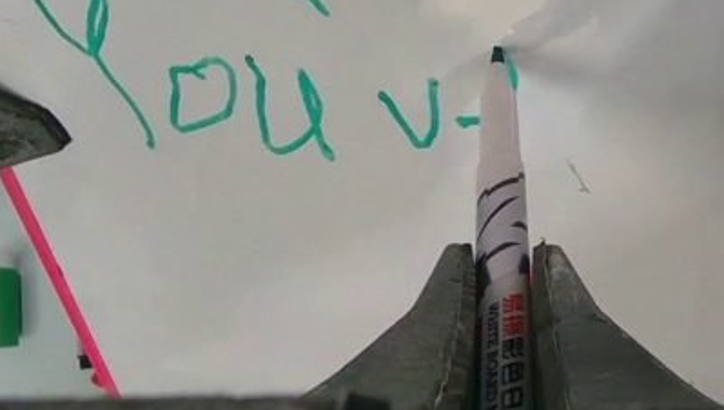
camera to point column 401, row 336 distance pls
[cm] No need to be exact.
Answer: 10 centimeters
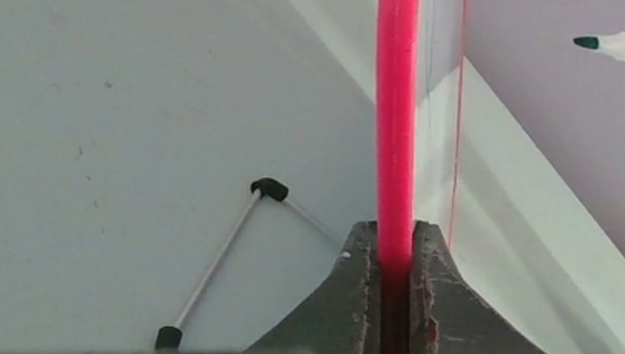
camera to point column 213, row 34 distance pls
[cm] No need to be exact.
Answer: 50 centimeters
